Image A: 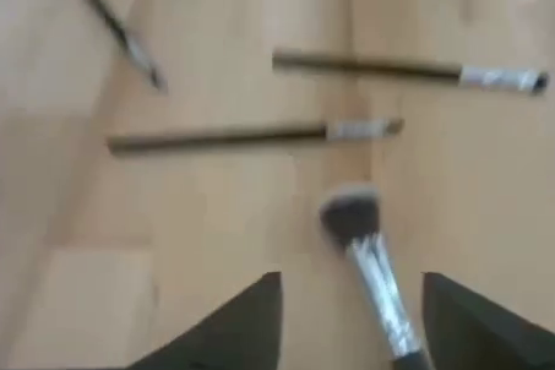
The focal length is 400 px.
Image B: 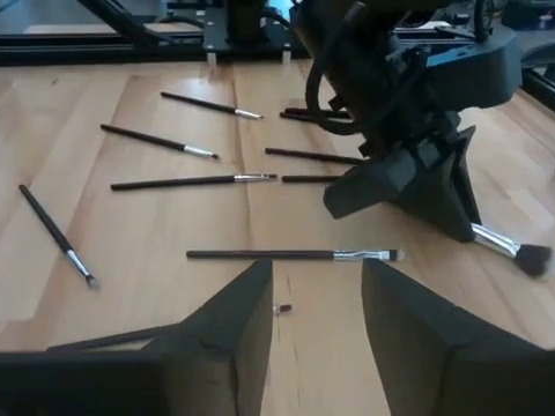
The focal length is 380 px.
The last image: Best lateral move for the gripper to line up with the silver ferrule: right.
